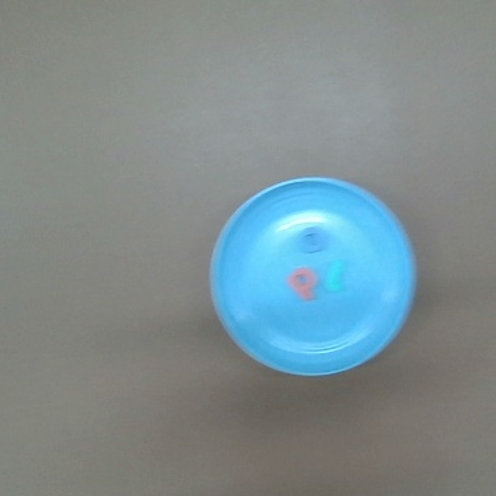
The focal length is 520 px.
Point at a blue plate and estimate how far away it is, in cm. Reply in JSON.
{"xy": [312, 259], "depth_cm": 52.9}
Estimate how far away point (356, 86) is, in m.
0.50
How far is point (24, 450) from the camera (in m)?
0.58
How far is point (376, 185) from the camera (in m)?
0.52
